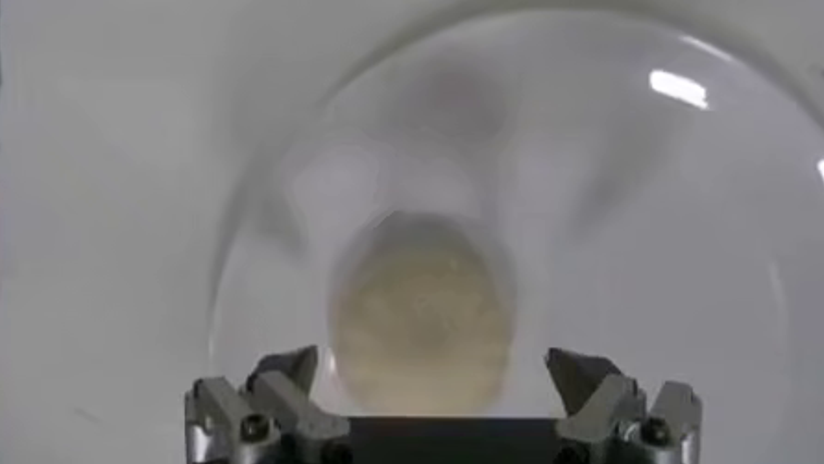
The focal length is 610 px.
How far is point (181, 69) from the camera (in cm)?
28.3
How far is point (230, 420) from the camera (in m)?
0.149
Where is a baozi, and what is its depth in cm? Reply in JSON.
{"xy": [422, 313], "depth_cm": 28.2}
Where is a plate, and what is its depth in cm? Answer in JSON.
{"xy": [695, 244], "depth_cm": 29.1}
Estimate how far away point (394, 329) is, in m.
0.281
